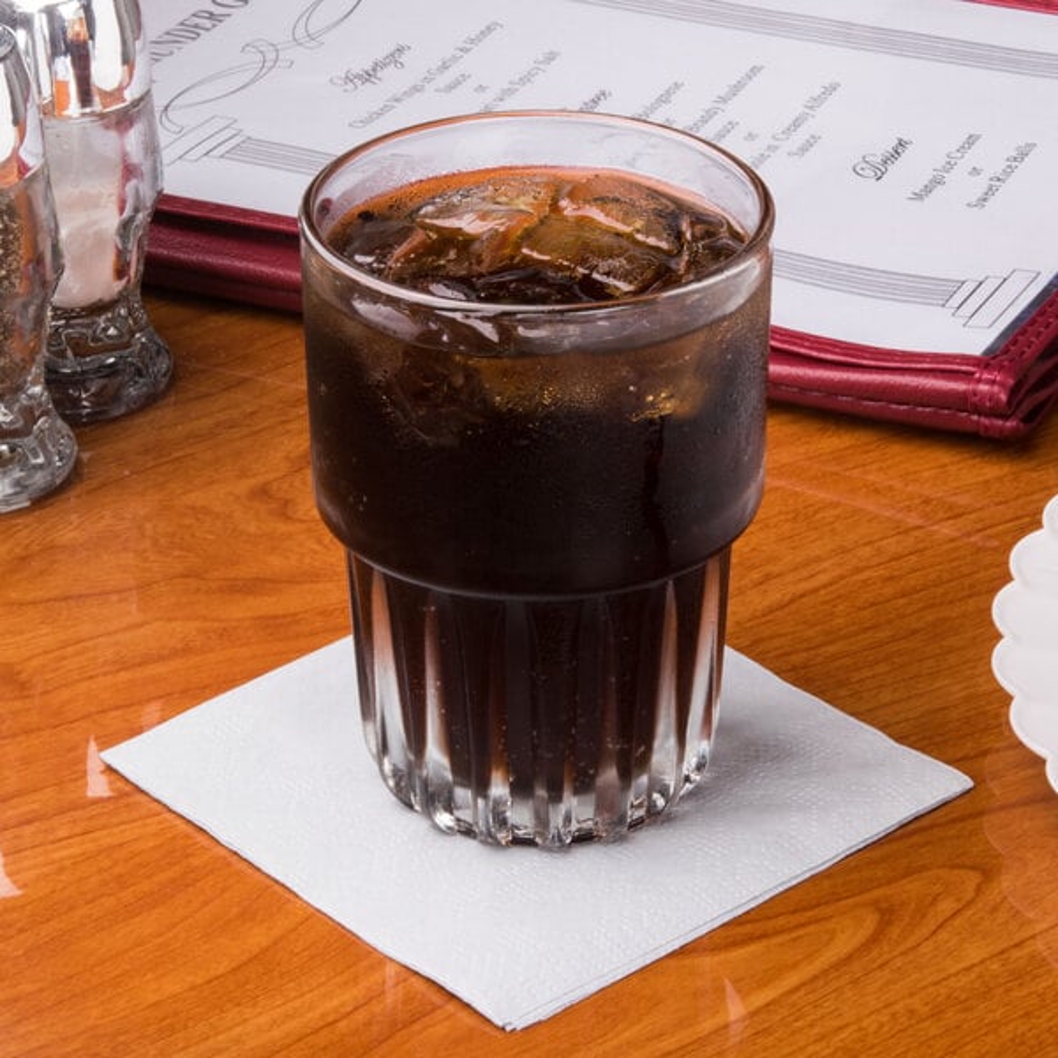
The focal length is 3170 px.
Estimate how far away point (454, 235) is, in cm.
58.2
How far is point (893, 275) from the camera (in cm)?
77.6
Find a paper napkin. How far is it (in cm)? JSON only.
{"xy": [526, 900], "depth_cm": 58.8}
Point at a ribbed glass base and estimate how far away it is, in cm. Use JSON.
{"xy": [540, 700], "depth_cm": 59.1}
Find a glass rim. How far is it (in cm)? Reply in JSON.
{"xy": [535, 307], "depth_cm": 54.0}
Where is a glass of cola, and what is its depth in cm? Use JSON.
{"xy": [538, 455], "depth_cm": 55.5}
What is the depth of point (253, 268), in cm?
79.1
